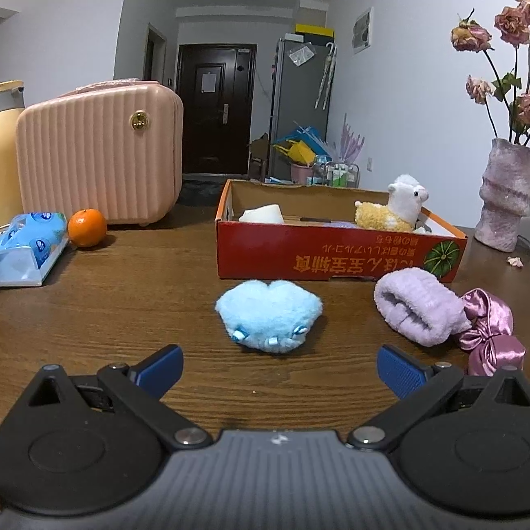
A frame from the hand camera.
Working up from the photo's lower edge, would the fluffy light-blue plush be met sooner than the orange @ (86, 227)? Answer: Yes
From the viewpoint of someone standing in front of the camera but facing away from the lens, on which side, right or left, does the fluffy light-blue plush sit relative to the orange @ (86, 227)? Answer: Right
Which way could the fluffy light-blue plush slide in the image and risk hitting the plush alpaca, right or left? Answer: Right
After an up-down flip of the picture, where would the blue tissue pack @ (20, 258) sit relative to the plush alpaca: right or left? Answer: Left
If the fluffy light-blue plush and the plush alpaca swapped places, would the fluffy light-blue plush look smaller to the camera afterward? Answer: Yes
Pulling the blue tissue pack to centre it in the picture: is the trailing edge its left or right side? Answer: Left
